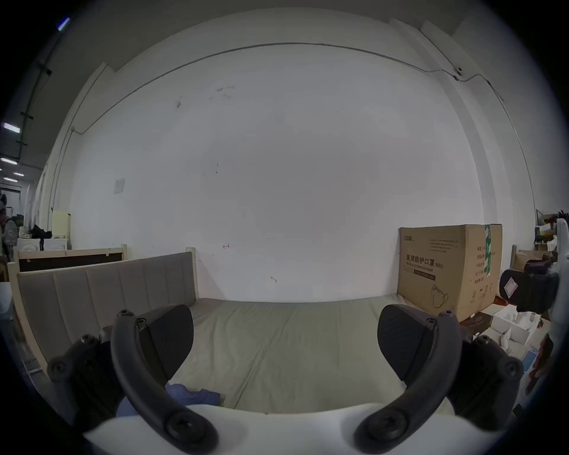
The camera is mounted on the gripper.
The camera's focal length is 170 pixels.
Operator: Is the spot at (300, 192) more than 2000 millimetres from where the picture was taken?
Robot: No.
Operator: What depth would a depth sensor at the camera report for the spot at (195, 122)? (in millimetres)
Robot: 1145 millimetres.
Operator: From this vantage point, how far off is the spot at (213, 174)? (in millimetres)
Robot: 1122 millimetres.
Operator: Would you say the spot at (341, 256) sits under 450 millimetres away from the camera?
Robot: No.
